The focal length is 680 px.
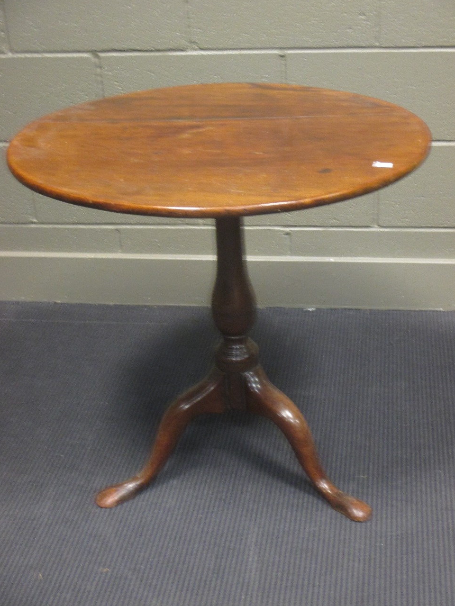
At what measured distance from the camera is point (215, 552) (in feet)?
4.42

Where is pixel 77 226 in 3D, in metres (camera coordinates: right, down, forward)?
(-0.47, -0.24, 2.11)

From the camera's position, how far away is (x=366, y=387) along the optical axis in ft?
5.80

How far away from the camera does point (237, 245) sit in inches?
52.4

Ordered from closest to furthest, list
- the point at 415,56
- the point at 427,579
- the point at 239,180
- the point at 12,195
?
the point at 239,180, the point at 427,579, the point at 415,56, the point at 12,195

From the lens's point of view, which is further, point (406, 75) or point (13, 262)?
point (13, 262)

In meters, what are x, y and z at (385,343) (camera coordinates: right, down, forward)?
(0.45, 0.12, 1.94)

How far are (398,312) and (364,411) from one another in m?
0.49

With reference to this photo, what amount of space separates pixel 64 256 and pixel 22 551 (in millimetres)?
1019

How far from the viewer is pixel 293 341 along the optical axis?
1.97 meters

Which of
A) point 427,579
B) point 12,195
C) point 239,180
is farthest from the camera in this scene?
point 12,195

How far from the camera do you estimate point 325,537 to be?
1.36 metres

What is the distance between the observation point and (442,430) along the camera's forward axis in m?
1.62

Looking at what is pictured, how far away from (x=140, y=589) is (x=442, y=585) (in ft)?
1.85

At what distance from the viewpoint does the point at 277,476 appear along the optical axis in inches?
59.6

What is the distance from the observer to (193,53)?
1.81m

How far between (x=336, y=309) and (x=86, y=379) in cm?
79

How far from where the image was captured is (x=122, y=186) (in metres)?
1.03

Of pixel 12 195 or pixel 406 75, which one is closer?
pixel 406 75

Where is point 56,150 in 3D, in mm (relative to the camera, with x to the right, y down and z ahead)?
(-299, -266, 1185)

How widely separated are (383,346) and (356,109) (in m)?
0.81

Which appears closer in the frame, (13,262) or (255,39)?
(255,39)

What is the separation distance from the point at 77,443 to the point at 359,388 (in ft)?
2.38
